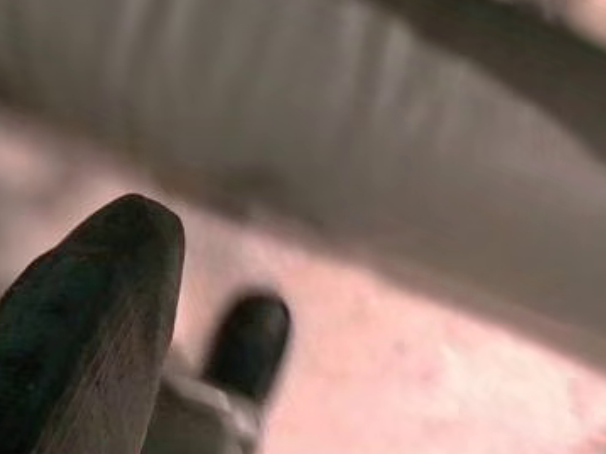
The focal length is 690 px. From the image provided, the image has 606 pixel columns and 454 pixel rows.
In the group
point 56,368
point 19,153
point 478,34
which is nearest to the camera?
point 56,368

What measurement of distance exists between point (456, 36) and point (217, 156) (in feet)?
0.317

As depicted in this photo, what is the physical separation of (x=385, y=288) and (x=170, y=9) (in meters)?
0.470

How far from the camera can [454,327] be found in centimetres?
66.2

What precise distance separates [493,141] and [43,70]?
0.520 ft

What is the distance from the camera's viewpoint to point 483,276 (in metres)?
0.266

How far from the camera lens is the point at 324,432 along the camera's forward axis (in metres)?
0.672

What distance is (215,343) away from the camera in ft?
2.087

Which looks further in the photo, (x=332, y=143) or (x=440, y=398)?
(x=440, y=398)

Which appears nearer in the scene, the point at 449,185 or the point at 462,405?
the point at 449,185

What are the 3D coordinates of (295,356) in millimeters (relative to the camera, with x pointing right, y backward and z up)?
(-7, -664, -124)

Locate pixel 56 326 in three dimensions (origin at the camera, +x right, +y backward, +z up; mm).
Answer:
(-24, -68, -10)

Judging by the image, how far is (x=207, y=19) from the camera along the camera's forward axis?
0.221m

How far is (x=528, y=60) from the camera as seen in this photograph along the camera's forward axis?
0.692 feet

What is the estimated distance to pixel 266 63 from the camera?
0.737 feet

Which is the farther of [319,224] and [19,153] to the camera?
[19,153]

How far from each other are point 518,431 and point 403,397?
120 millimetres

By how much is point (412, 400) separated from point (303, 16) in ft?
1.700

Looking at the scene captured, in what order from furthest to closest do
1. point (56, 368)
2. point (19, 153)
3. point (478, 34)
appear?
point (19, 153), point (478, 34), point (56, 368)

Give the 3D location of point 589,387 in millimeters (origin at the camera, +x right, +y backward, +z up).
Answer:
(285, -669, -159)

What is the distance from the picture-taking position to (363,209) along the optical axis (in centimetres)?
25.4

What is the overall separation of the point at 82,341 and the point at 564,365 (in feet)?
2.210

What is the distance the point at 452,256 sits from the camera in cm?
26.1
